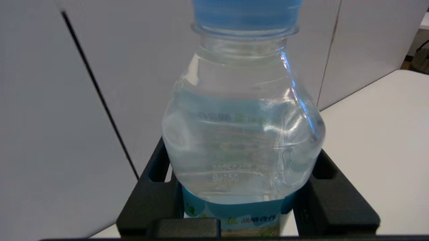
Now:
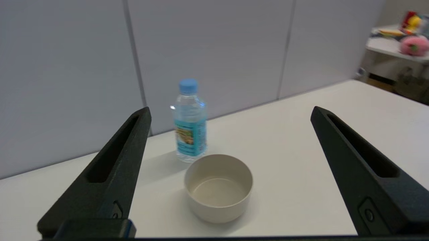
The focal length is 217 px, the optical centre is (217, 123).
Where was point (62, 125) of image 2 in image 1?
out of view
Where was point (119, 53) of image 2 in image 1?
[70, 100]
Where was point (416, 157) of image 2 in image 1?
out of view
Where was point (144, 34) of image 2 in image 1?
[112, 61]
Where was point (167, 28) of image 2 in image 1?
[153, 44]
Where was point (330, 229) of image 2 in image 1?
out of view
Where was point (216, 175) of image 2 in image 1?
out of view
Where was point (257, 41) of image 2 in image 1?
[292, 44]
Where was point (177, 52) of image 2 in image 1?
[175, 80]
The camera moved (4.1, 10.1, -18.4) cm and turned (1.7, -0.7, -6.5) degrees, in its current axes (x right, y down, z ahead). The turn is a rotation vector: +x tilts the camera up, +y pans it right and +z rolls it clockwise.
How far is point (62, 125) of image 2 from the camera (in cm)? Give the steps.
Match in image 1: out of view, so can't triangulate
Depth by eye: about 42.8 cm
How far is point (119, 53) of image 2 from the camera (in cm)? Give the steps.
Match in image 1: (70, 100)
Lens distortion: small
With the camera's turn undone = (70, 100) rotated by (-1.7, 0.7, 6.5) degrees = (78, 91)
Parallax in x = 78 - 119 = -41 px
Pixels from centre = 78 - 217 = -139 px
Depth = (focal length * move right - pixels from centre * move ahead) / parallax = (217 * 4.1 - (-139) * (-18.4)) / (-41) = (889.7 - 2557.6) / (-41) = -1667.9 / (-41) = 40.7 cm
